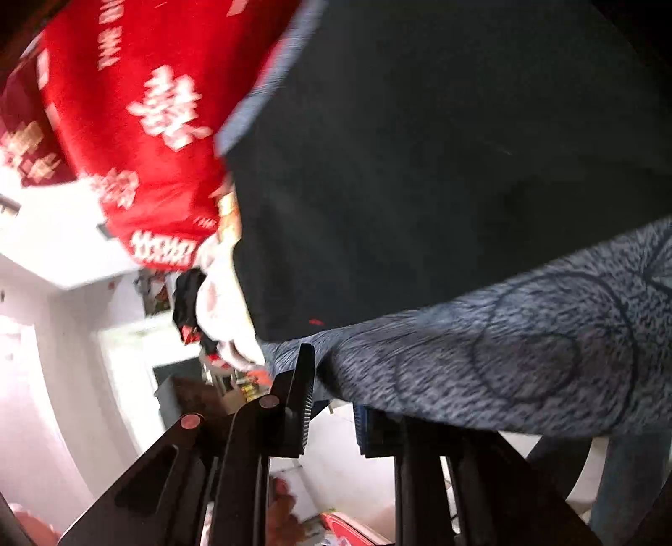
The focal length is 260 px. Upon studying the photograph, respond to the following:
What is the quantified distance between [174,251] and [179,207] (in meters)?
0.507

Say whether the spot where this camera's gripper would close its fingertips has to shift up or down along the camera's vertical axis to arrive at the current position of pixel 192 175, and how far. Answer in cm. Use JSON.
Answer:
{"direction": "up", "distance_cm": 31.4}

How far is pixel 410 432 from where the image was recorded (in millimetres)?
66

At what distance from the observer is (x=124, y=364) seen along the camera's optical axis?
2973 mm

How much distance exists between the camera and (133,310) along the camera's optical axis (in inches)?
109.43

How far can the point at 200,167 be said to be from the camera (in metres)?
0.516

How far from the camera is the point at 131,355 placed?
3108 mm

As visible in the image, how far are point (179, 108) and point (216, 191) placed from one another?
0.359m

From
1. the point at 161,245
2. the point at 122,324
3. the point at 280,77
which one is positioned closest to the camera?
the point at 280,77

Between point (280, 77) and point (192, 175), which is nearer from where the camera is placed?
point (280, 77)

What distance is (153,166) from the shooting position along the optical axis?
0.503m

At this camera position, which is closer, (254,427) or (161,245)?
(254,427)

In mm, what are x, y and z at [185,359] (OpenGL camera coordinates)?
(-2330, -1178, -3600)

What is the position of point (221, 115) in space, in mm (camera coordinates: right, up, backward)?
(-204, 321, -377)

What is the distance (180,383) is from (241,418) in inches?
6.95

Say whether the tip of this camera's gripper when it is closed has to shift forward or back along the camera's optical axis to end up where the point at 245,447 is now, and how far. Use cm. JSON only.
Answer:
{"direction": "back", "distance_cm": 7.0}

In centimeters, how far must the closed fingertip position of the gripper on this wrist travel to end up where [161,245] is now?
122.5

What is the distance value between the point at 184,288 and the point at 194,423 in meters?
1.293

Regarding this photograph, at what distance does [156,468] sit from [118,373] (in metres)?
4.501

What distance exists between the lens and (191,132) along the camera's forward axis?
395 millimetres

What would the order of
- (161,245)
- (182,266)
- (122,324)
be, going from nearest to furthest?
(161,245) → (182,266) → (122,324)

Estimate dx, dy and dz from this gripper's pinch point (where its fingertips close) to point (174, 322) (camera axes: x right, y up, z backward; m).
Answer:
(-1.046, -0.207, -1.373)

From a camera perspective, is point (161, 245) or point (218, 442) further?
point (161, 245)

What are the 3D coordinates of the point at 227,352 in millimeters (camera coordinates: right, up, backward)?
(-478, -306, -1113)

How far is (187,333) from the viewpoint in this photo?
1.434 m

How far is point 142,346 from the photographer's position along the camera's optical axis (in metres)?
3.296

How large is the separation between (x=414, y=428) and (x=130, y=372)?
451.4 cm
